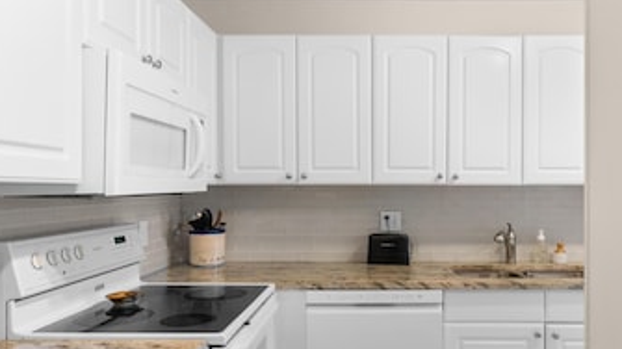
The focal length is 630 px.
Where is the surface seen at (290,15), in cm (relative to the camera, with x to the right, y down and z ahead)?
(-10, -85, 344)

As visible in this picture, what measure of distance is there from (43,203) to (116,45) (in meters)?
0.62

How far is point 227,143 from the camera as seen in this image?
317 centimetres

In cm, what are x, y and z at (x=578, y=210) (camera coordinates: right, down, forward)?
(145, 20, 324)

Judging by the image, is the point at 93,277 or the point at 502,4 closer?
the point at 93,277

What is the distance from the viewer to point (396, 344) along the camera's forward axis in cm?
273

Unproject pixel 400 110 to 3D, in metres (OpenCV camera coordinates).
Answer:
(0.44, -0.31, 3.05)

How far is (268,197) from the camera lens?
347cm

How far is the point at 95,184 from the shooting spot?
1.78 m

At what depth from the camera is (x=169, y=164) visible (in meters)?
2.34

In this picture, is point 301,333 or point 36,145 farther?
point 301,333

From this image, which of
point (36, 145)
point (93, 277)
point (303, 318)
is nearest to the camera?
point (36, 145)

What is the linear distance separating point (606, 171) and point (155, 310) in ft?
5.66

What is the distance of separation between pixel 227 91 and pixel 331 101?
1.66 ft

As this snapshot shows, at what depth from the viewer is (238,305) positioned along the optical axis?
7.51 feet

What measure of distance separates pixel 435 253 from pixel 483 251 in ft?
0.86

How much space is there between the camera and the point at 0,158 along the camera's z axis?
1366 millimetres

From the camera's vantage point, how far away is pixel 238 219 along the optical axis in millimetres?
3479

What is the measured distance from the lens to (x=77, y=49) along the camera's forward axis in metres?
1.71

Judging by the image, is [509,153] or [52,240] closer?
[52,240]

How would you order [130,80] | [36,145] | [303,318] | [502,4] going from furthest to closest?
[502,4], [303,318], [130,80], [36,145]

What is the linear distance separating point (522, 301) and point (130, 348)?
1.69m

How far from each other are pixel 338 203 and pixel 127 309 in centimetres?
146
